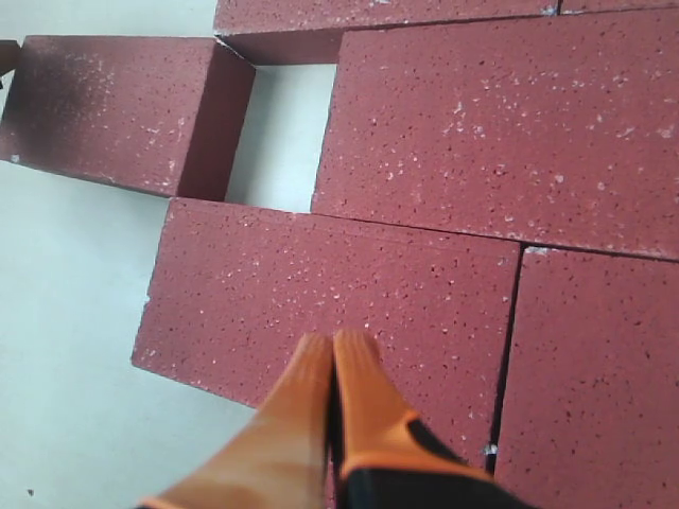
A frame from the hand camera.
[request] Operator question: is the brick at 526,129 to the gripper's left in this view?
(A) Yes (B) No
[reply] B
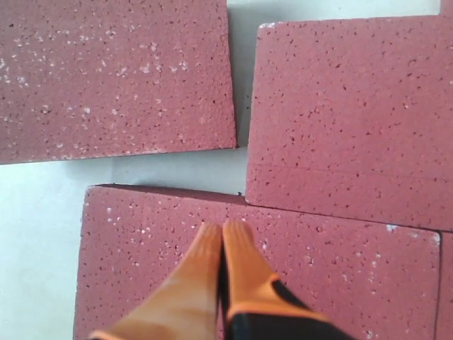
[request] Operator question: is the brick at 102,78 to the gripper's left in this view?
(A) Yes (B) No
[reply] A
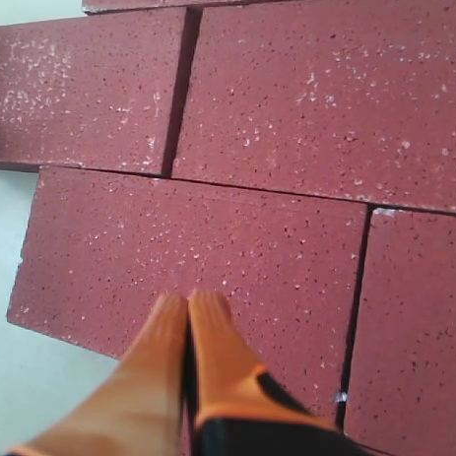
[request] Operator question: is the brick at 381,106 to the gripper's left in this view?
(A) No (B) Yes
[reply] A
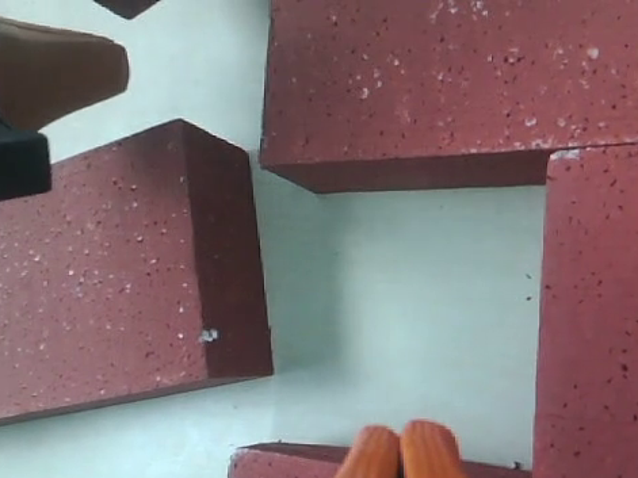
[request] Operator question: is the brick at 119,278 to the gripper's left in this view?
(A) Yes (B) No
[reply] A
